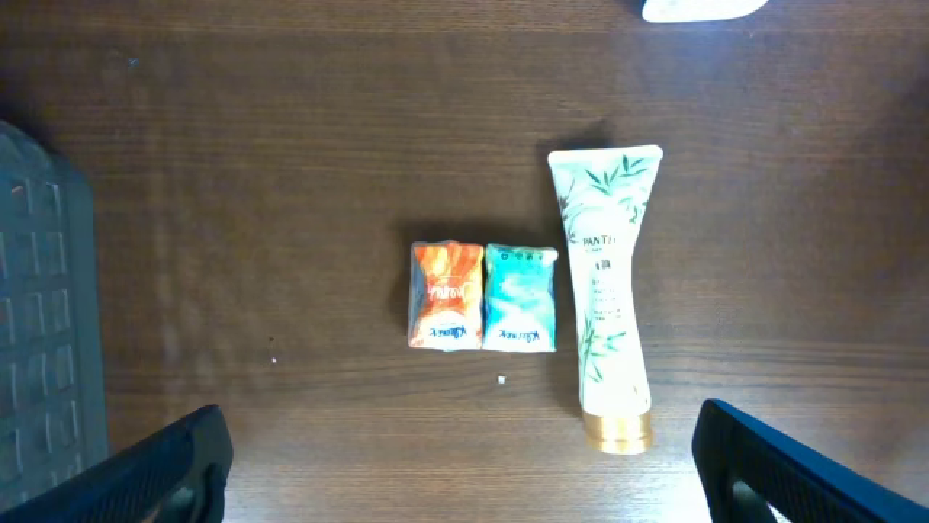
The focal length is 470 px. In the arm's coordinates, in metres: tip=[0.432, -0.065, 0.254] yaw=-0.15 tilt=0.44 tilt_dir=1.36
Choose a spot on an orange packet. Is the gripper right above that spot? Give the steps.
Orange packet: at (446, 278)
Where the gripper would land: (454, 304)
Gap right in the image ~ -0.007 m
Gap up in the image ~ 0.018 m
Image right, in the arm's axes = (cos(yaw), sin(yaw)) = (cos(-0.15), sin(-0.15)) = (0.989, -0.149)
Image up, in the arm's axes = (-sin(yaw), cos(yaw)) = (0.149, 0.989)
Move = gap right * image right + gap up * image up = -0.007 * (0.989, -0.149) + 0.018 * (0.149, 0.989) = (-0.004, 0.019) m
New position = tip + move = (0.432, -0.065) + (-0.004, 0.019) = (0.428, -0.046) m
Length of the move = sqrt((-0.004)**2 + 0.019**2) = 0.019 m
Lined up (within 0.02 m)? 0.019 < 0.02, so yes
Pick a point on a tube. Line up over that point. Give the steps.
Tube: at (604, 176)
Where the gripper would land: (454, 304)
Gap right in the image ~ 0.102 m
Gap up in the image ~ 0.089 m
Image right, in the arm's axes = (cos(yaw), sin(yaw)) = (cos(-0.15), sin(-0.15)) = (0.989, -0.149)
Image up, in the arm's axes = (-sin(yaw), cos(yaw)) = (0.149, 0.989)
Move = gap right * image right + gap up * image up = 0.102 * (0.989, -0.149) + 0.089 * (0.149, 0.989) = (0.114, 0.073) m
New position = tip + move = (0.432, -0.065) + (0.114, 0.073) = (0.546, 0.008) m
Length of the move = sqrt(0.114**2 + 0.073**2) = 0.135 m
Lined up already (within 0.02 m)? 0.135 >= 0.02, so no
